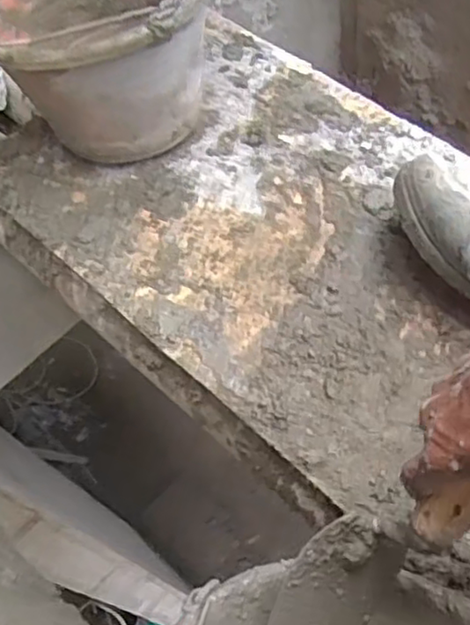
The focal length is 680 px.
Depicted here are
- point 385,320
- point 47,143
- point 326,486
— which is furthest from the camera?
point 47,143

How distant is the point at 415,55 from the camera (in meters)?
1.14

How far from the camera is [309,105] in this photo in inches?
29.46

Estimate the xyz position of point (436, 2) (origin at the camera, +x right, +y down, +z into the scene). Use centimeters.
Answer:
(31.3, -48.3, 104.2)

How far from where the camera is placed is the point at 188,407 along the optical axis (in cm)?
63.3

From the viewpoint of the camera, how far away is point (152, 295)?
2.128 feet

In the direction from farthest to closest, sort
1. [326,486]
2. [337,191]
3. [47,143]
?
[47,143], [337,191], [326,486]

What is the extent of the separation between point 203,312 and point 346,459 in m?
0.19

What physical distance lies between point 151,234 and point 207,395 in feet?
0.60

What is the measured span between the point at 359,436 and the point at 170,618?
7.073 feet

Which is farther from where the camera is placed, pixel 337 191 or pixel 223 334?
pixel 337 191

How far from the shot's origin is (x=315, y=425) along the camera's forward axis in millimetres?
558

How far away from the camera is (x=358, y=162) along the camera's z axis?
699 millimetres

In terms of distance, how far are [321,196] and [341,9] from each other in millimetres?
650

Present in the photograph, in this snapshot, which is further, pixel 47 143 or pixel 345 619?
pixel 47 143

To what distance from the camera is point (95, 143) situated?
0.69 meters

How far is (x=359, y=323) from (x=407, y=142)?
0.23 metres

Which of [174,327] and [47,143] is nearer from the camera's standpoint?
[174,327]

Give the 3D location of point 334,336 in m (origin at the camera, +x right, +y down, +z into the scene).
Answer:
(0.088, 0.021, 0.596)

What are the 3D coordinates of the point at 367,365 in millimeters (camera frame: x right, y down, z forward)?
(115, 46, 580)

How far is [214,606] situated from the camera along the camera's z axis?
0.42 metres

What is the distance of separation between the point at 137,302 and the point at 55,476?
191.5 cm

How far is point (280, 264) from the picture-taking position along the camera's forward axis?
65.0cm
